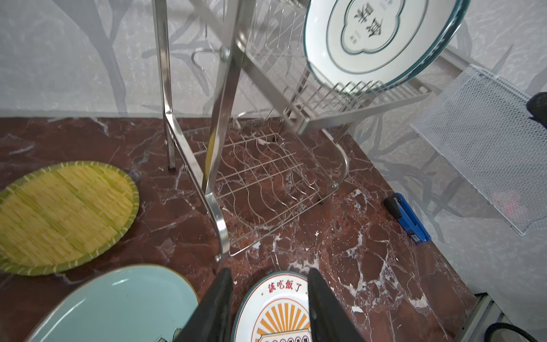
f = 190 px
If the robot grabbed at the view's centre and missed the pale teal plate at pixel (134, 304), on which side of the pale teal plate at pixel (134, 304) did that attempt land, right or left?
right
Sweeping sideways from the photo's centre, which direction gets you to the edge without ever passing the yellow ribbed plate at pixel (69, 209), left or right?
right
